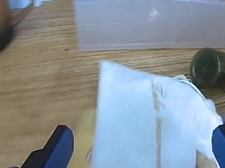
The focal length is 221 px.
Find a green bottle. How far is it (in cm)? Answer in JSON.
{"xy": [215, 67], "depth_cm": 21.8}
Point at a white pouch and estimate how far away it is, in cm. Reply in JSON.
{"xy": [143, 136], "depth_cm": 13.4}
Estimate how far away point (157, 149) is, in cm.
13.2
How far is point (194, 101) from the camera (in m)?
0.161
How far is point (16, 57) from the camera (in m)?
0.225
